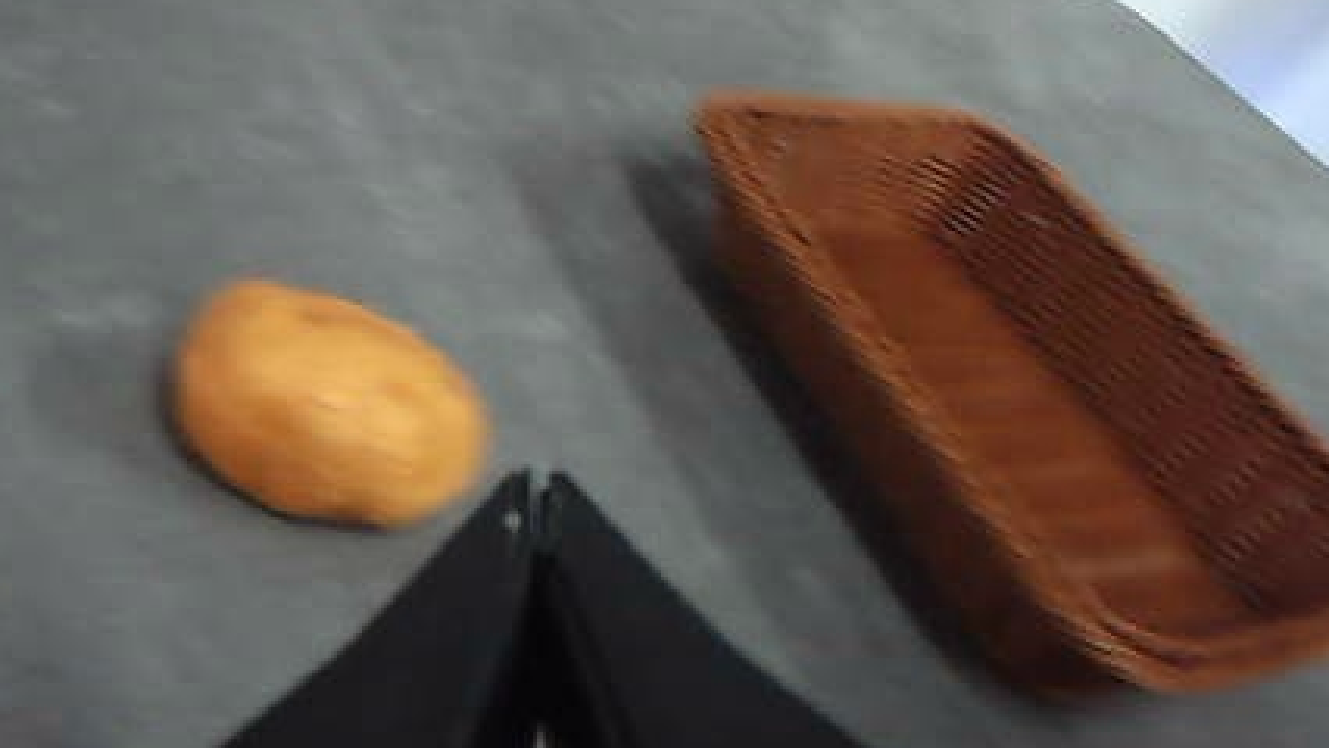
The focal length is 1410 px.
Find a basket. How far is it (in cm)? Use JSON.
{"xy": [1124, 515], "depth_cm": 55.8}
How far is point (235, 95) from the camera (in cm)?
57.9
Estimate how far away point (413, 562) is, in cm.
42.1
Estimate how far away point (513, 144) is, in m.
0.628
